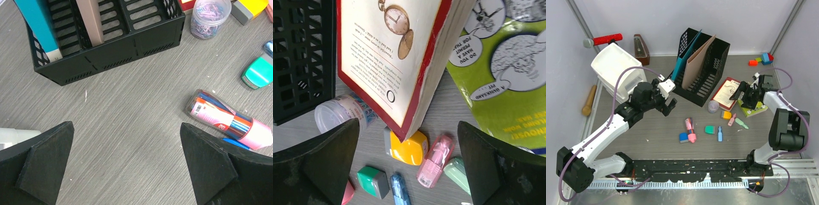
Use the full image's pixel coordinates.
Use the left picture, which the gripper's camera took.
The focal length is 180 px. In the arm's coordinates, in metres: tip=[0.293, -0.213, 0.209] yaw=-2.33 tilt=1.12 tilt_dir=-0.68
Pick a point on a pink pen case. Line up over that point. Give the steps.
Pink pen case: pixel (225, 119)
Going straight down, the gripper lands at: (144, 138)
Gap right in the image ≈ 0.128 m
Gap up in the image ≈ 0.024 m
Image right, in the arm's axes = (cos(yaw), sin(yaw)) = (cos(-2.33), sin(-2.33)) = (-0.688, -0.725)
Image up, in the arm's axes = (-sin(yaw), cos(yaw)) = (0.725, -0.688)
Move = gap right × image right + gap up × image up = 0.128 × (-0.688, -0.725) + 0.024 × (0.725, -0.688) = (-0.071, -0.109) m
Target = tip + move = (0.293, -0.213) + (-0.071, -0.109) = (0.222, -0.322) m
Length of the move = √((-0.071)² + (-0.109)²) = 0.130 m
Lined up to begin with (within 0.02 m)? 0.130 ≥ 0.02, so no
